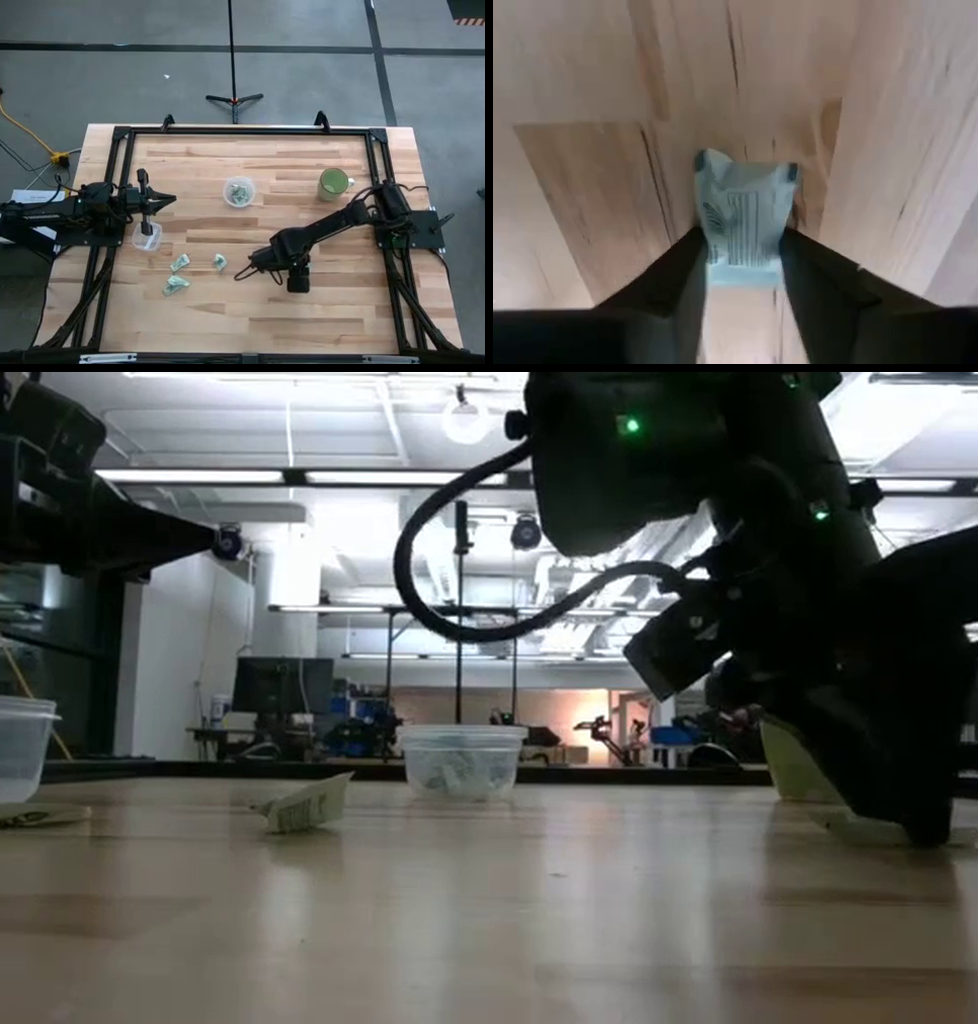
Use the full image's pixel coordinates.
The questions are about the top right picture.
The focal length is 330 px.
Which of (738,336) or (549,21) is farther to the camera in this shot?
(738,336)

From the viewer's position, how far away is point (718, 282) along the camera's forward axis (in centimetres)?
11.5

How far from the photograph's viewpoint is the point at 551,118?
90 mm

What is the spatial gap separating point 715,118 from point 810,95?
25mm

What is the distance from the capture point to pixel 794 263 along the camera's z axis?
0.090 meters

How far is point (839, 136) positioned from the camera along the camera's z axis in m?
0.092

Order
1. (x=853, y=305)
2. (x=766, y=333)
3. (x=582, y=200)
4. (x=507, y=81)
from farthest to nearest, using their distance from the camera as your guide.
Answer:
1. (x=766, y=333)
2. (x=582, y=200)
3. (x=507, y=81)
4. (x=853, y=305)

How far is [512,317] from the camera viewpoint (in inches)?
1.30

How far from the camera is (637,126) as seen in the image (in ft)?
0.298

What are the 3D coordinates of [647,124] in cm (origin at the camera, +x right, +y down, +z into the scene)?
(-2.5, -1.6, 9.0)

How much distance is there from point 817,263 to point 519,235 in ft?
0.347

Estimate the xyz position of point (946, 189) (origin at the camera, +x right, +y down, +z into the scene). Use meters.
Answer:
(0.063, 0.002, 0.101)

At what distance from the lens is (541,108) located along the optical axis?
8.8cm

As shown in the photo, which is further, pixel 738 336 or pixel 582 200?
pixel 738 336

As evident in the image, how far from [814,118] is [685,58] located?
0.037 metres

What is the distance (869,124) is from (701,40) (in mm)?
49

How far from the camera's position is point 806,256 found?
82 millimetres
